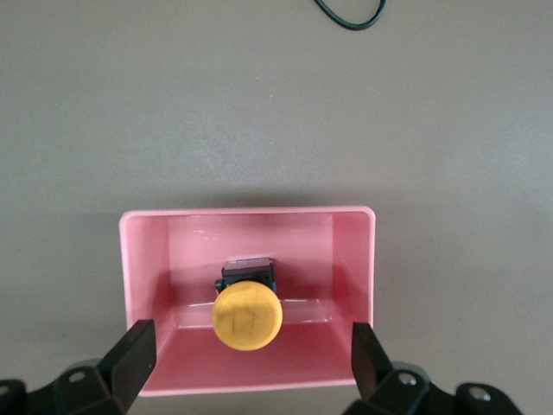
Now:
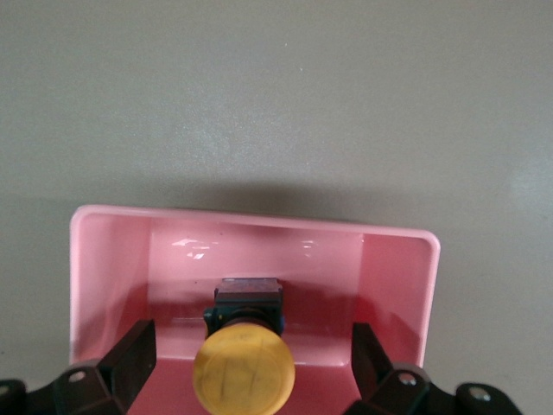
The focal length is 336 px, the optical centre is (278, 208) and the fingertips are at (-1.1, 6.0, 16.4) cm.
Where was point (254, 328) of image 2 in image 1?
[251, 283]
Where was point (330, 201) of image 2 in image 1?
[304, 193]
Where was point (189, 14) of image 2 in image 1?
[181, 62]
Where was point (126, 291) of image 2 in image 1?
[157, 276]
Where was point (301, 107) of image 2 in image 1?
[274, 124]
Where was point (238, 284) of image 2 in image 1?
[239, 264]
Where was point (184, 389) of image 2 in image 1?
[205, 346]
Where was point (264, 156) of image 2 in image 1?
[249, 164]
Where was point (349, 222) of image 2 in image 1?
[315, 205]
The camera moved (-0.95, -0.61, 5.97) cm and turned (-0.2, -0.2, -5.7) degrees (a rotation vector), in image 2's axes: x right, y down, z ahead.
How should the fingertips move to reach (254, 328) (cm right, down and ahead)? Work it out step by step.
In image 1: (251, 283)
Lens distortion: small
Corrected for the turn = (251, 283) rotated by (0.2, 0.2, 5.7) degrees = (245, 279)
Disparity in y = 279 - 328 = -49 px
Pixels from centre = 279 - 208 = 71 px
Depth = (focal length * move down - pixels from centre * move ahead) / disparity = (336 * (-0.61) - 71 * 5.97) / (-49) = (-204.96 - 423.87) / (-49) = -628.83 / (-49) = 12.8 cm
Right of the camera = (x - centre x) * depth / focal length = (254 - 278) * 12.8 / 336 = -0.9 cm
Down from the camera = (y - centre y) * depth / focal length = (328 - 208) * 12.8 / 336 = 4.6 cm
From the fingertips = (right, down, depth) - fingertips = (-0.9, 4.6, 12.8) - (-1.1, 6.0, 16.4) = (0.2, -1.4, -3.6) cm
Is that point where the fingertips would close? maybe
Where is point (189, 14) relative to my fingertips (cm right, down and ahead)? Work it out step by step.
In image 1: (181, 62)
Lens distortion: small
Corrected for the turn = (181, 62) rotated by (0.2, 0.2, 5.7) degrees = (197, 52)
Disparity in y = 52 - 14 = 38 px
Pixels from centre = 52 - 208 = -156 px
Depth = (focal length * move down - pixels from centre * move ahead) / disparity = (336 * (-0.61) - (-156) * 5.97) / 38 = (-204.96 - (-931.32)) / 38 = 726.36 / 38 = 19.1 cm
Right of the camera ≈ -5.1 cm
Down from the camera ≈ -11.2 cm
From the fingertips = (right, down, depth) - fingertips = (-5.1, -11.2, 19.1) - (-1.1, 6.0, 16.4) = (-4.0, -17.2, 2.7) cm
Is that point where the fingertips would close? no
